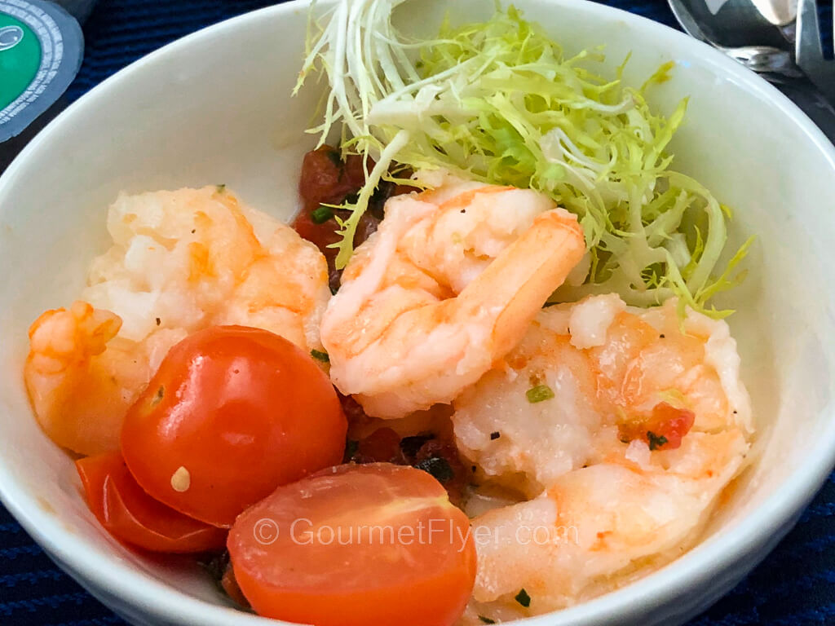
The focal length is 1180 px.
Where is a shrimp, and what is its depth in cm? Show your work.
Position in the image: (599, 447)
Endpoints: (474, 623), (695, 315)
Size in the image = sqrt((695 - 474)**2 + (623 - 315)**2) = 379 px
Physical size ~ 4.8 cm
Depth = focal length * physical size / size in the image = 1180 * 4.8 / 379 = 14.9 cm
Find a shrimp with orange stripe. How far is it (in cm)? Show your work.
Position in the image: (167, 303)
Endpoints: (29, 395), (284, 225)
Size in the image = sqrt((284 - 29)**2 + (395 - 225)**2) = 306 px
Physical size ~ 4.4 cm
Depth = focal length * physical size / size in the image = 1180 * 4.4 / 306 = 17.0 cm
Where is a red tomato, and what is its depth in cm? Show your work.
Position in the image: (231, 423)
Endpoints: (127, 463), (331, 385)
Size in the image = sqrt((331 - 127)**2 + (463 - 385)**2) = 218 px
Physical size ~ 2.7 cm
Depth = focal length * physical size / size in the image = 1180 * 2.7 / 218 = 14.6 cm
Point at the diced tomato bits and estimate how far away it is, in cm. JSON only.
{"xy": [660, 427], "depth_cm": 14.9}
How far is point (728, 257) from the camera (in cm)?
17.5
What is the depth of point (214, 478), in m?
0.144
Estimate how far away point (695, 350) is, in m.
0.155
